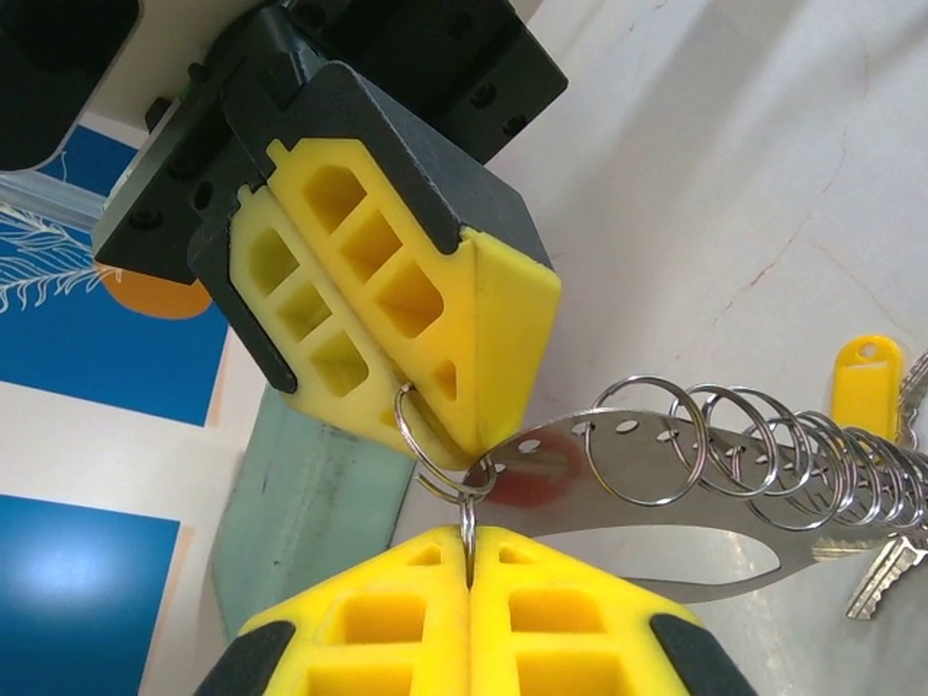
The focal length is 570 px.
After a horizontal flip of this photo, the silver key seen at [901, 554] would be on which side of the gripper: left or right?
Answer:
Left.
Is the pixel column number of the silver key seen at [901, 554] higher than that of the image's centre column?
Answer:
Yes.
